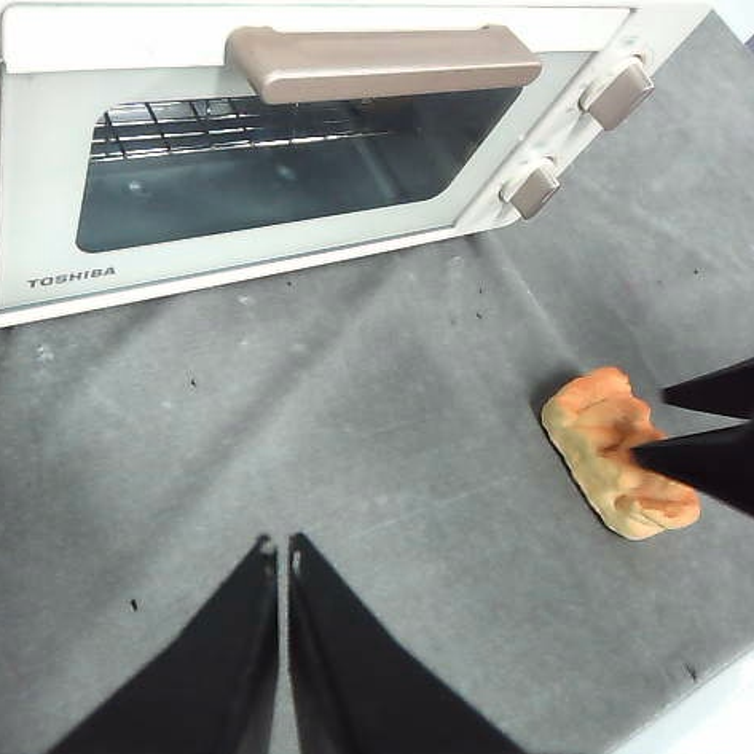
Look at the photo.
Question: The handle is not as close as the TOSHIBA logo to which side edge of the photo, left or right?
Answer: left

Question: Rotating the picture 90 degrees counterclockwise, which would sit farther left, the handle or the TOSHIBA logo?
Answer: the handle

Question: Which appears later when sweeping across the photo from right to left, the TOSHIBA logo or the handle?
Answer: the TOSHIBA logo

